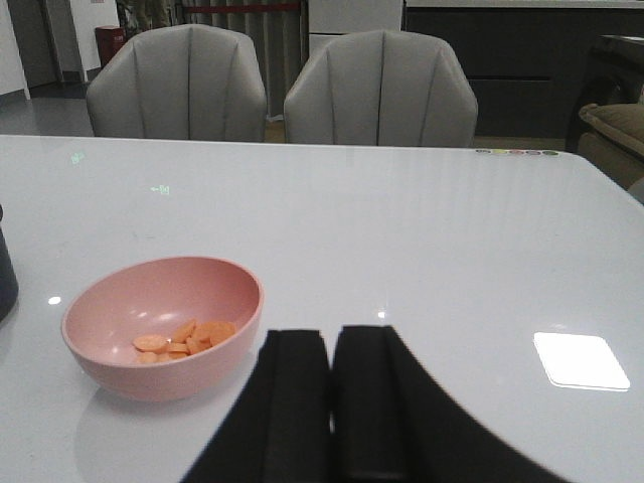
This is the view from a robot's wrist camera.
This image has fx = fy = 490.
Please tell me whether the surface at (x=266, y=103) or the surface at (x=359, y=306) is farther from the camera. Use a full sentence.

Of the surface at (x=266, y=103) and the surface at (x=359, y=306), the one farther from the camera is the surface at (x=266, y=103).

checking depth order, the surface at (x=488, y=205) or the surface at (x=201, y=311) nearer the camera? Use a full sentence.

Of the surface at (x=201, y=311) and the surface at (x=488, y=205), the one nearer the lens is the surface at (x=201, y=311).

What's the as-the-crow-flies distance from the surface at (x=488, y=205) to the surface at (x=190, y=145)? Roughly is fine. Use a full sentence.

A straight line from the surface at (x=488, y=205) to the surface at (x=190, y=145) would be 546 millimetres long.

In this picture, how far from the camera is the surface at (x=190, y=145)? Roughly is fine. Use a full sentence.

From the look of it, the surface at (x=190, y=145) is 920 millimetres from the camera.

